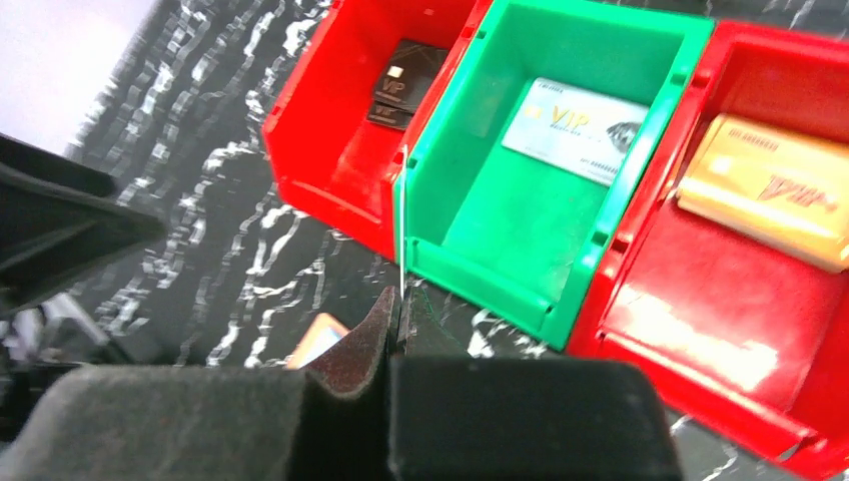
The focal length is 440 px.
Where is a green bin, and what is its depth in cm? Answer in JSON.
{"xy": [511, 220], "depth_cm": 30.3}
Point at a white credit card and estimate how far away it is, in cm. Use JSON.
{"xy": [573, 129], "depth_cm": 29.7}
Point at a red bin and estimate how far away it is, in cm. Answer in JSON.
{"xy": [334, 150], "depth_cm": 36.0}
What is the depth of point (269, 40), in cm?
44.8
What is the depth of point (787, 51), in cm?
19.7
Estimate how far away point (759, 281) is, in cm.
24.2
